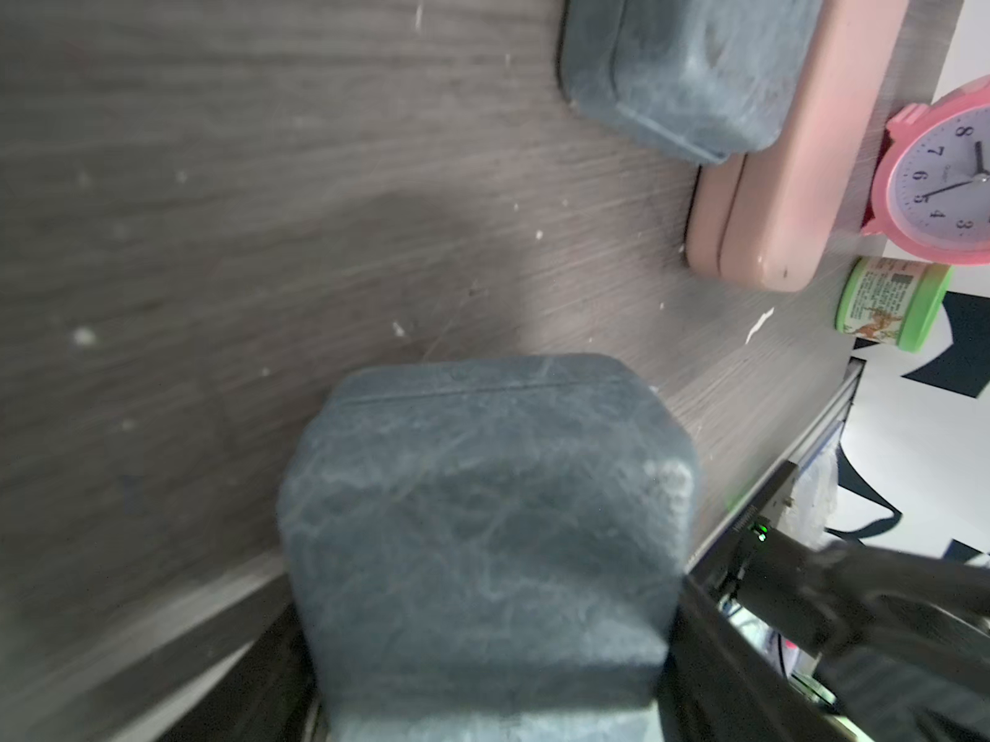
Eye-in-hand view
The lateral offset of the pink alarm clock at column 972, row 189 from the gripper fingertips is 0.320 metres right.
The arm's lateral step to align the jaws with the pink case at column 771, row 196 is 0.090 metres right.
The pink alarm clock at column 972, row 189 has a depth from the camera of 0.274 metres.
The distance between the lens and the pink case at column 771, row 196 is 0.133 metres.
